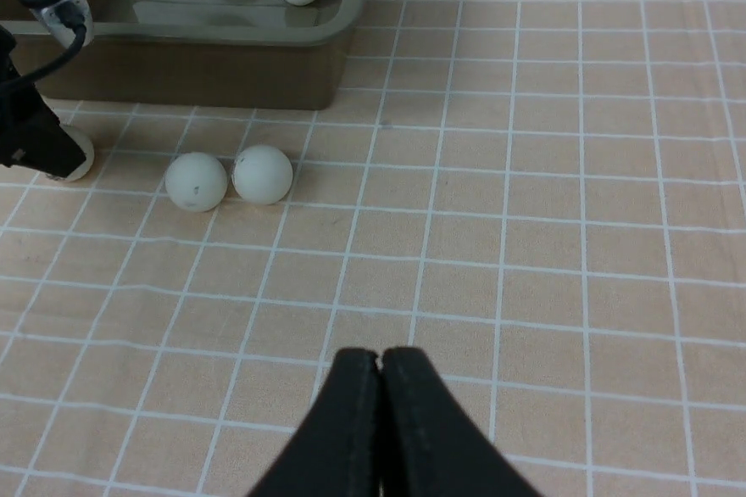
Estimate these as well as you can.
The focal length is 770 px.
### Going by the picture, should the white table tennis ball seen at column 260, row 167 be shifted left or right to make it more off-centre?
Left.

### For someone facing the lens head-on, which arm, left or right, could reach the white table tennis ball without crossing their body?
Right.

